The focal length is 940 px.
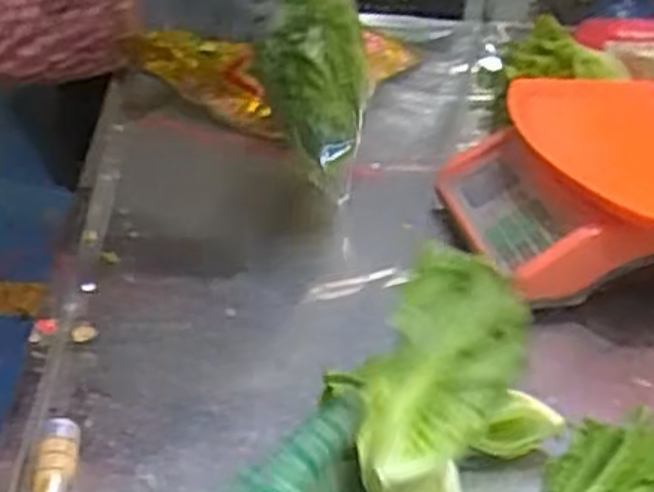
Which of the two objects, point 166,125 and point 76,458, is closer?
point 76,458

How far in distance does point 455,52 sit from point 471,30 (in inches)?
2.71

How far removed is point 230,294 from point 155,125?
1.180ft

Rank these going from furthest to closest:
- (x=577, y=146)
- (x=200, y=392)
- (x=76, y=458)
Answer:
(x=577, y=146), (x=200, y=392), (x=76, y=458)

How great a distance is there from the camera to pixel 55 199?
93.41 inches

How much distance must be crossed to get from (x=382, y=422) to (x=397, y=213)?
58.7cm

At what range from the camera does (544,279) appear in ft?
2.786

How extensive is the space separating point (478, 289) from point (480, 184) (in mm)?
482

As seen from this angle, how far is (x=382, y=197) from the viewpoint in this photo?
1070mm

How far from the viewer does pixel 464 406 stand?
19.50 inches

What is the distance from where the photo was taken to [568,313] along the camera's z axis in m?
0.886

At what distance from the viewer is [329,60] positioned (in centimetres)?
88.3

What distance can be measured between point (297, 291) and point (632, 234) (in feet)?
1.016

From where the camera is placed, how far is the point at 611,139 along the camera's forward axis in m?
1.046

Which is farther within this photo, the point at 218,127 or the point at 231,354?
the point at 218,127

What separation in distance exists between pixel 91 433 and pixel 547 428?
1.094ft

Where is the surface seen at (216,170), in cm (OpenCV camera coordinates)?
(-13.5, -9.2, 117.7)

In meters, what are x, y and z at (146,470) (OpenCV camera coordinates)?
(-0.125, 0.156, 0.658)

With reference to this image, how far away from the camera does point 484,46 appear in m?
1.518

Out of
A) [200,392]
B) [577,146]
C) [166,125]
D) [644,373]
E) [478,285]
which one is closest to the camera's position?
[478,285]

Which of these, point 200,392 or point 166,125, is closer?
point 200,392

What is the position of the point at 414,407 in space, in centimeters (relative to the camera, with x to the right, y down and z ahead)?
(4.4, 8.0, 46.4)

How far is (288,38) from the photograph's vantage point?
0.854m
